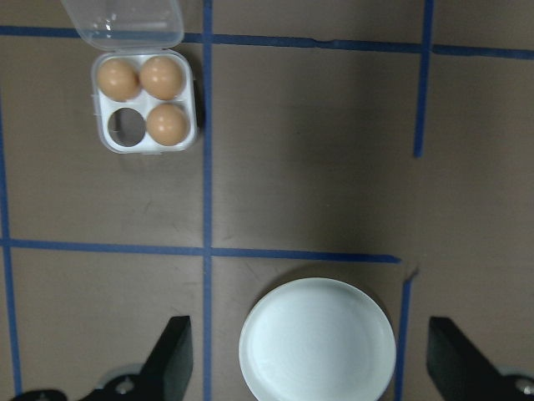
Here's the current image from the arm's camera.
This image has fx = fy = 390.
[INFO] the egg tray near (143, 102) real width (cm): 10.2
